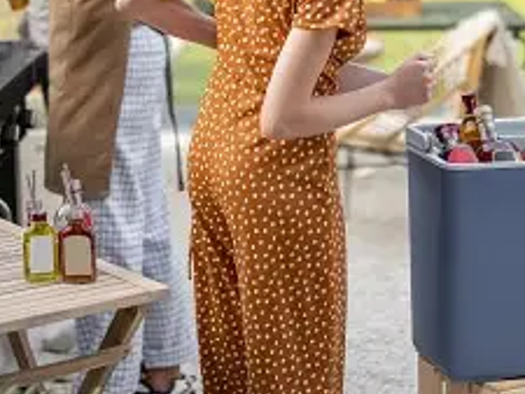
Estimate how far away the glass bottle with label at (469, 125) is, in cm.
340.0
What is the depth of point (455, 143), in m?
3.37
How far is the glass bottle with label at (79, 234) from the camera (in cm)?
295.7
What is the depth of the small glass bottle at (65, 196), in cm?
298.4
